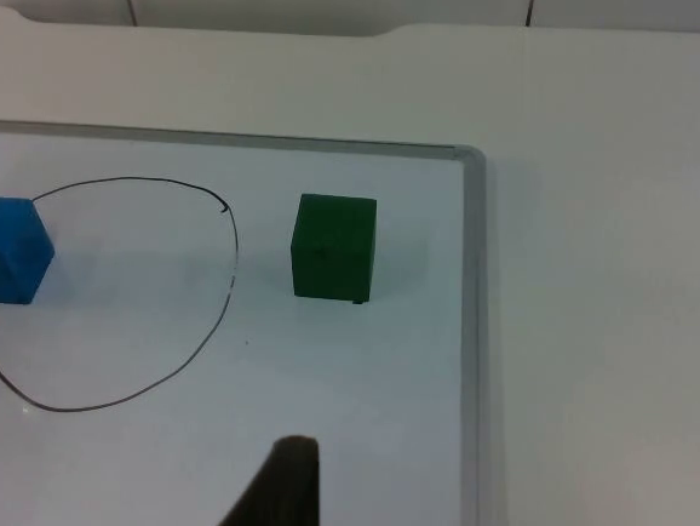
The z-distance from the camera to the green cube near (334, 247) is 0.449 meters.
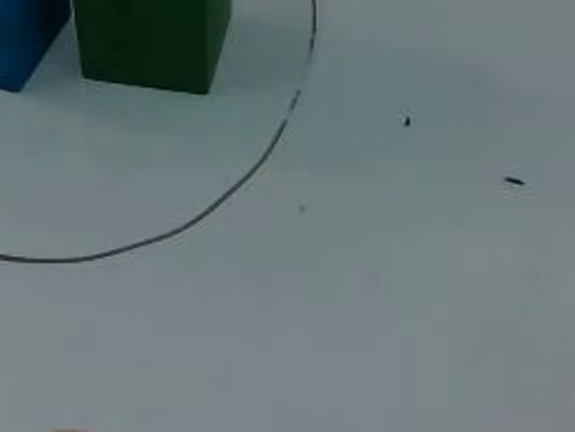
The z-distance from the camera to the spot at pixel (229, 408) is 0.423 meters.
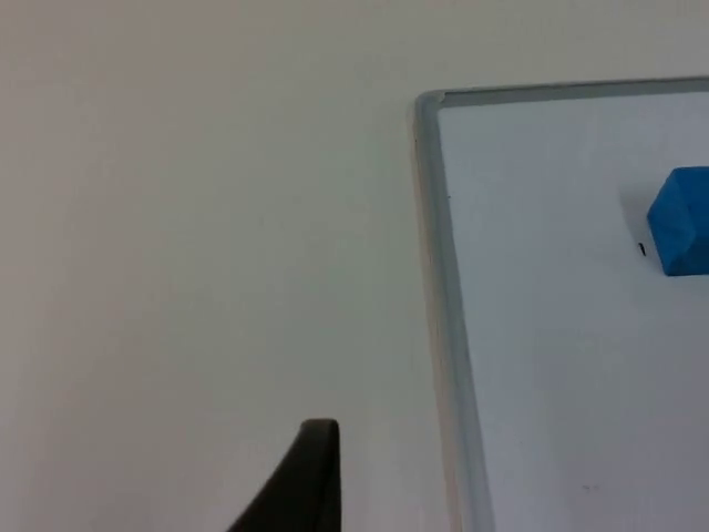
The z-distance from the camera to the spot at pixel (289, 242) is 0.453 meters.
